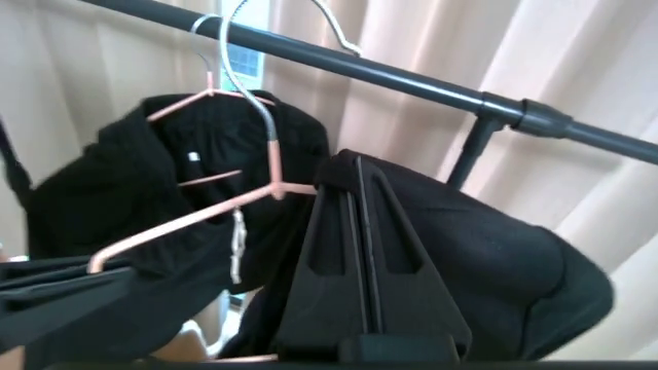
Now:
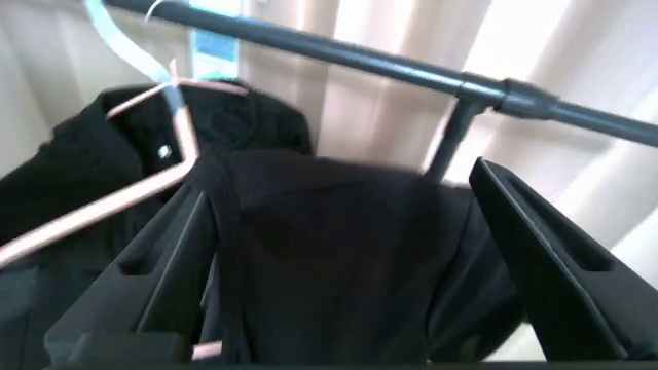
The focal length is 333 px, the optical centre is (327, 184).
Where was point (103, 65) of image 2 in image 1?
[134, 72]
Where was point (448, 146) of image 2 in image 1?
[466, 161]
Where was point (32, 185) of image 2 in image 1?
[77, 184]
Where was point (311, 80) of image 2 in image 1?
[331, 93]
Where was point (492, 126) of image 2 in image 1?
[506, 142]
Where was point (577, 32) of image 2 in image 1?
[589, 56]
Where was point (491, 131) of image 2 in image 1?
[504, 146]
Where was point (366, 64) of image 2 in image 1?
[392, 81]
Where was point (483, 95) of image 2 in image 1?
[503, 114]
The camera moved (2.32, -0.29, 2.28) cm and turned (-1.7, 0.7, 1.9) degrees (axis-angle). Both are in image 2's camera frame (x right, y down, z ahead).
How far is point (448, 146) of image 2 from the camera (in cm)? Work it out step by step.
Match in image 1: (466, 161)
Lens distortion: small
Without the rotation = (466, 161) rotated by (1.7, -0.7, -1.9) degrees = (461, 147)
Parallax in x = 461 − 448 = 13 px
Pixels from centre = 461 − 327 = 134 px
Depth = (focal length × move right − pixels from centre × move ahead) ÷ parallax = (333 × 2.32 − 134 × 2.28) ÷ 13 = (772.56 − 305.52) ÷ 13 = 467.04 ÷ 13 = 35.9 cm
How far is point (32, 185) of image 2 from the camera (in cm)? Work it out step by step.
Match in image 1: (77, 184)
Lens distortion: small
Without the rotation = (77, 184) rotated by (1.7, -0.7, -1.9) degrees = (71, 183)
Parallax in x = 71 − 32 = 39 px
Pixels from centre = 71 − 327 = -256 px
Depth = (focal length × move right − pixels from centre × move ahead) ÷ parallax = (333 × 2.32 − (-256) × 2.28) ÷ 39 = (772.56 − (-583.68)) ÷ 39 = 1356.24 ÷ 39 = 34.8 cm
